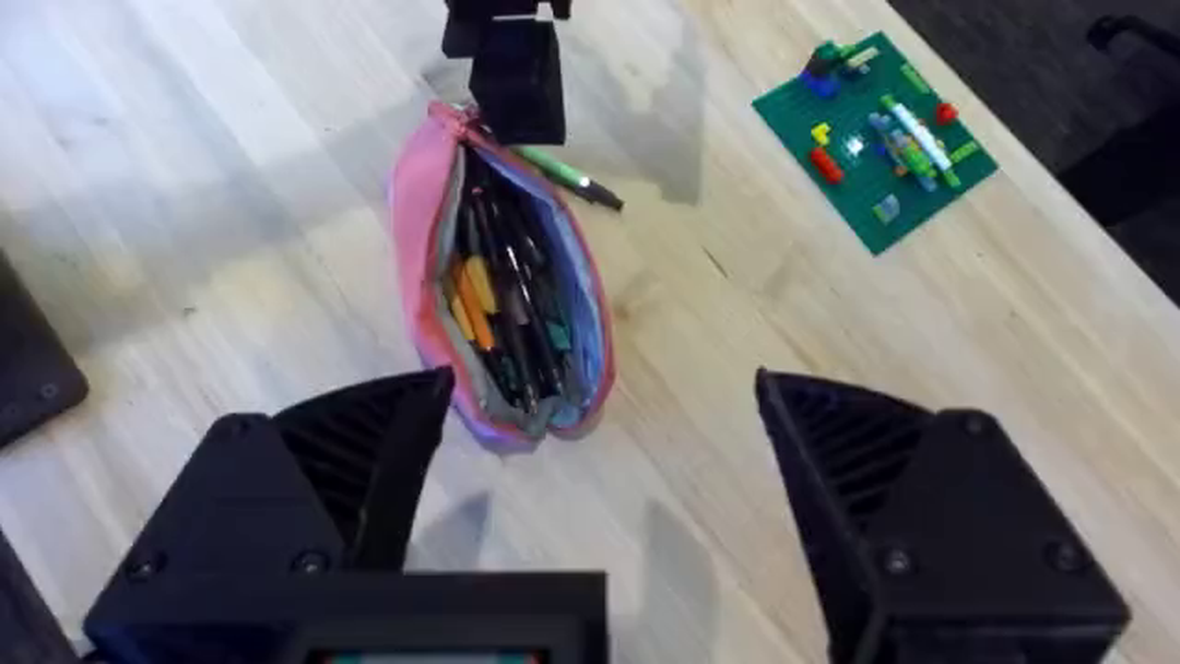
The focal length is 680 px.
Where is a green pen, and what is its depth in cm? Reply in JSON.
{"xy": [559, 166], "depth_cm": 49.5}
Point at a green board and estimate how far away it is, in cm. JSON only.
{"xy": [793, 109], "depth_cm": 55.8}
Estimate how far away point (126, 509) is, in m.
0.38
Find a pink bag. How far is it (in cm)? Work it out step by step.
Location: (428, 172)
Edge pixels: (437, 101), (547, 428)
Apparent size = √((547 - 437)² + (428 - 101)²) = 345 px
Physical size ≈ 20.8 cm
Depth = focal length × physical size / apparent size = 680 × 20.8 / 345 = 41.0 cm
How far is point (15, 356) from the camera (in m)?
0.39
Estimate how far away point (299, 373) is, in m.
0.42
